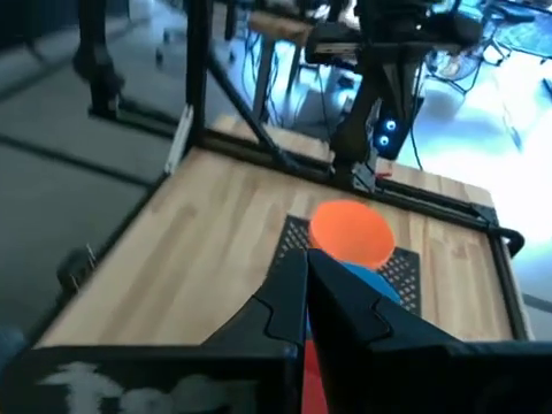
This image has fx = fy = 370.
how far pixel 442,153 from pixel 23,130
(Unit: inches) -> Close to 110.5 in.
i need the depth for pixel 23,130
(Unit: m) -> The camera is 2.141 m from pixel 23,130.
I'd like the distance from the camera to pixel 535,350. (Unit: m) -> 0.036 m, roughly.
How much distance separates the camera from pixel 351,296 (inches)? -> Pixel 351,296 sits about 3.0 in away.
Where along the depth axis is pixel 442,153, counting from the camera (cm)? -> Close to 285.7 cm.
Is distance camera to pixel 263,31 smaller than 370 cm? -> Yes.
